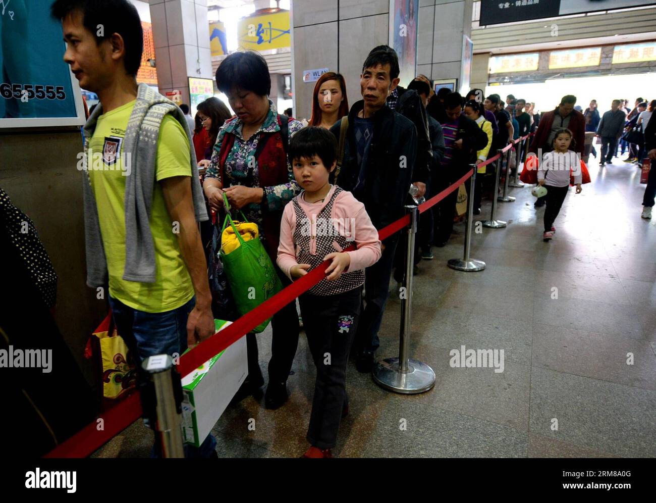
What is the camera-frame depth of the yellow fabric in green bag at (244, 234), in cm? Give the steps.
Edge pixels: (220, 246), (257, 226)
Physical size across the line of sight ≈ 20.5 cm
Size in the image = √((257 − 220)² + (246 − 226)²) = 42 px
Focal length ≈ 420 px
Depth = focal length × physical size / size in the image = 420 × 20.5 / 42 = 205.0 cm
